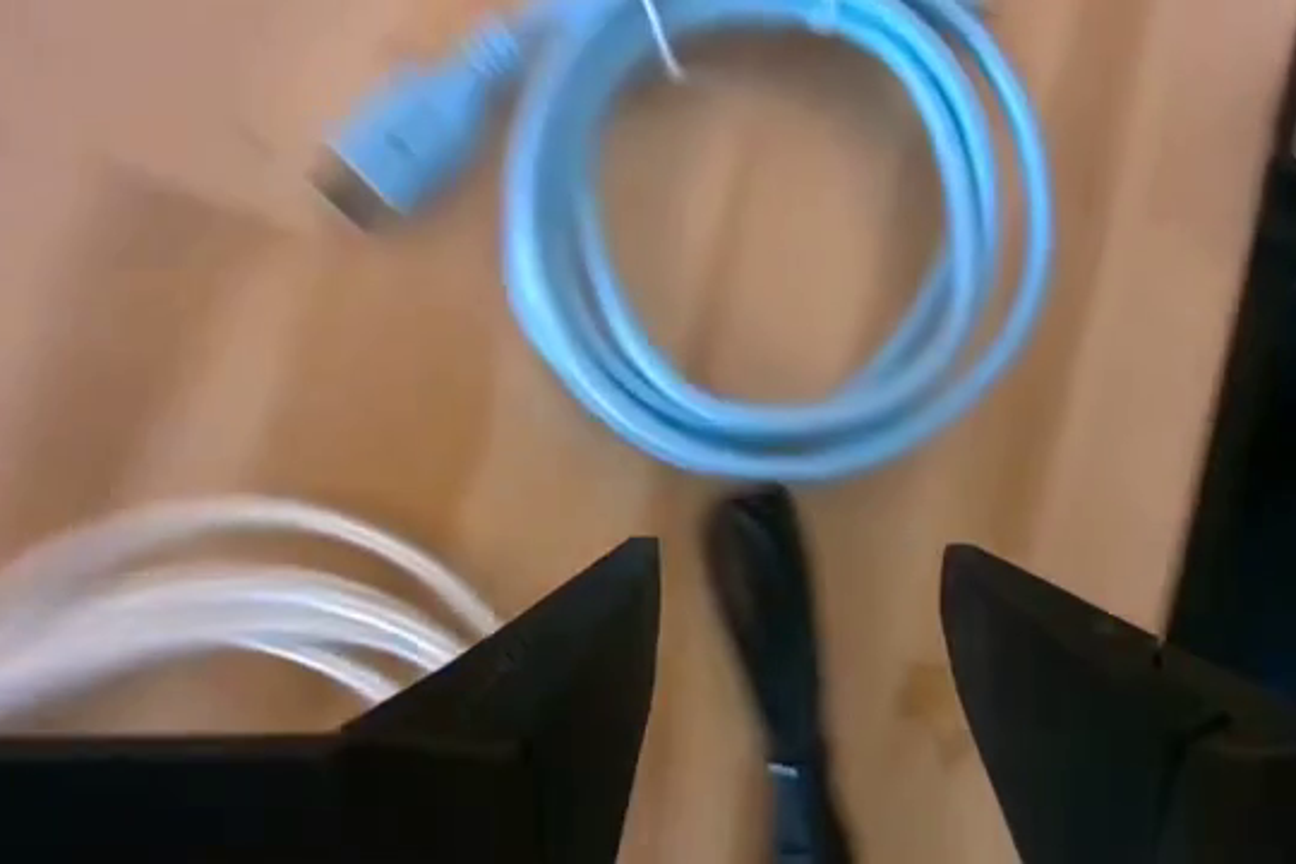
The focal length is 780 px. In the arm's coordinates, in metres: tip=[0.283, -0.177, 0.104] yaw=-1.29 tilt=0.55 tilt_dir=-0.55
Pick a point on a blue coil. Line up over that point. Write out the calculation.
Blue coil: at (774, 241)
Where the gripper would land: (616, 520)
Offset right in the image ≈ 0.040 m
Offset up in the image ≈ 0.074 m
Image right, in the arm's axes = (cos(yaw), sin(yaw)) = (cos(-1.29), sin(-1.29)) = (0.277, -0.961)
Image up, in the arm's axes = (-sin(yaw), cos(yaw)) = (0.961, 0.277)
Move = offset right × image right + offset up × image up = 0.040 × (0.277, -0.961) + 0.074 × (0.961, 0.277) = (0.082, -0.018) m
New position = tip + move = (0.283, -0.177) + (0.082, -0.018) = (0.365, -0.195) m
Distance to move = √(0.082² + (-0.018)²) = 0.084 m
Lined up before moving (within 0.02 m)? 0.084 ≥ 0.02, so no
